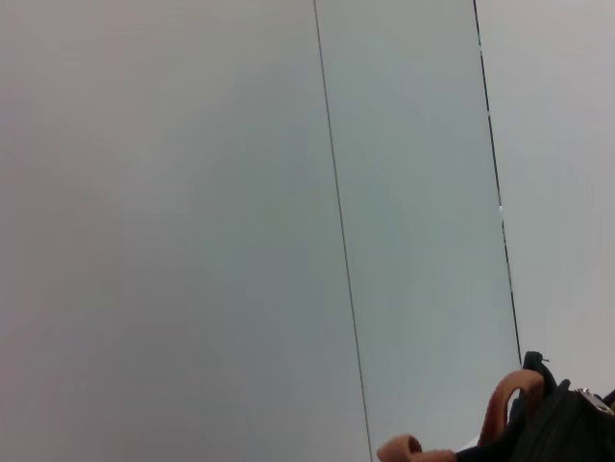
camera-nearest of the surface at (415,241) and the grey panelled wall near (240,192) = grey panelled wall near (240,192)
the surface at (143,89) range from camera (centimeters) = 42.8
Distance (the grey panelled wall near (240,192), the surface at (143,89)) (centimeters) = 11.4
the surface at (249,318)/the surface at (494,148) farther from lens = surface at (494,148)
closer: the surface at (309,113) or the surface at (73,244) = surface at (73,244)
the surface at (249,318) ↔ the surface at (30,26) distance (centimeters) = 26.5
camera range to the surface at (30,26) (centimeters) = 37.1
spatial distance the surface at (73,244) to the surface at (415,241) (centimeters) = 42.3
